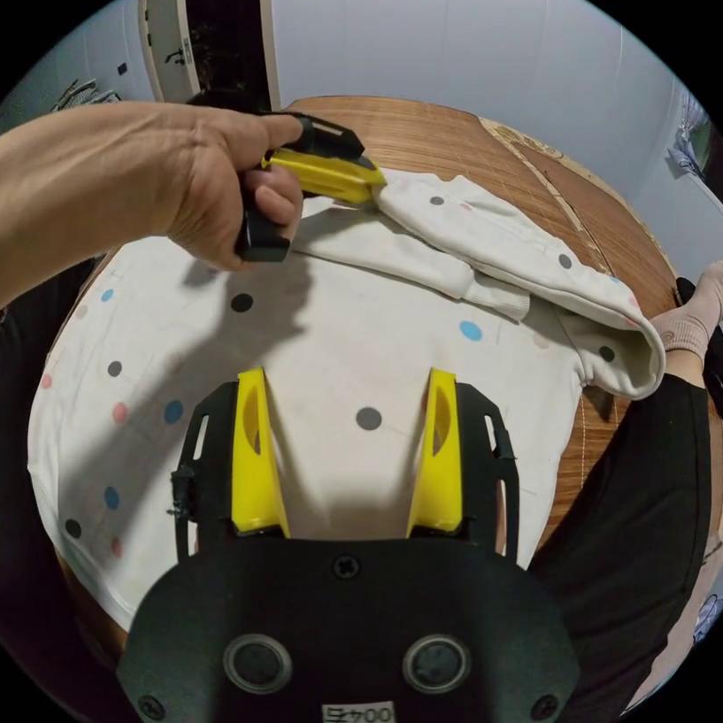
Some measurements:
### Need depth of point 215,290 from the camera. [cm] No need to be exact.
26 cm.

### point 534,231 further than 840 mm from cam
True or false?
False.

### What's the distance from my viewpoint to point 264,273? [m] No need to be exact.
0.28 m.

